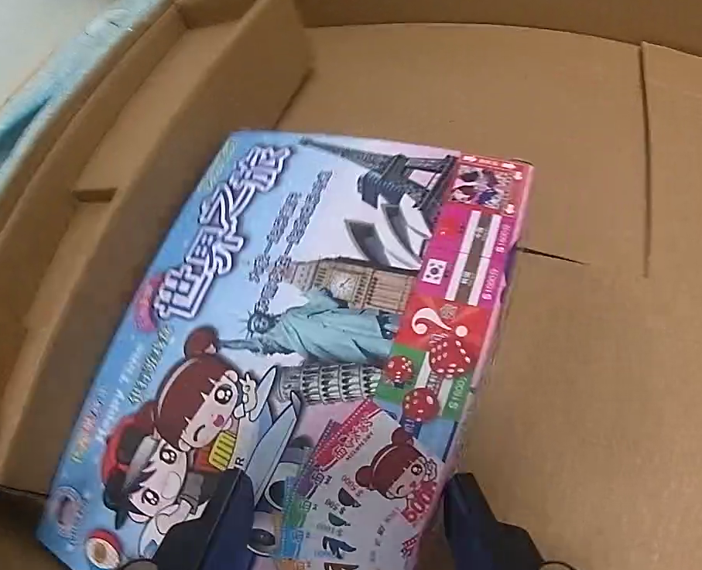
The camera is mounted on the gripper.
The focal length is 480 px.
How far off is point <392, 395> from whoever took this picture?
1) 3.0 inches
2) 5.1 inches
2)
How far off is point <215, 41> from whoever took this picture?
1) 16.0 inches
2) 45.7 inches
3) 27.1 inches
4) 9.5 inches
4)
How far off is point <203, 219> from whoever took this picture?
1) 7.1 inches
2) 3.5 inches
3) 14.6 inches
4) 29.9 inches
1)
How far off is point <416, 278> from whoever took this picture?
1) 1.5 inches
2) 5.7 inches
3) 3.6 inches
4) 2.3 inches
2)
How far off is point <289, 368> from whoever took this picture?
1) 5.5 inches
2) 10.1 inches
1)
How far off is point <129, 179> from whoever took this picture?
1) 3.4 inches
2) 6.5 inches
2)
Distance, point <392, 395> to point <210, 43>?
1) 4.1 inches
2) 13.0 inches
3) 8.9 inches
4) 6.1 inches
3)
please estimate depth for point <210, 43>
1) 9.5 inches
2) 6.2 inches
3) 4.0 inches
1)
